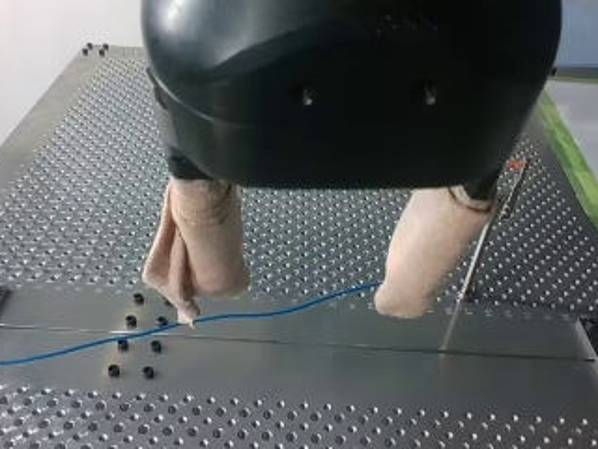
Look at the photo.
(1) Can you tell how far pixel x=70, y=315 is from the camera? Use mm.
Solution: 545 millimeters from the camera.
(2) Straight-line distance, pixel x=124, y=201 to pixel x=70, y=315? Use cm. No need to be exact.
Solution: My estimate is 19 centimeters.
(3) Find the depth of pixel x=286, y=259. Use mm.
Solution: It's about 632 millimeters away.
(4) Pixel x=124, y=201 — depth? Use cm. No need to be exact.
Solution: Roughly 70 centimeters.
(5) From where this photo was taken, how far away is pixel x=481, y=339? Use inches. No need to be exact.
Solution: It's about 22 inches away.
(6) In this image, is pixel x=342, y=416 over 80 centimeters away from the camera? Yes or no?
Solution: No
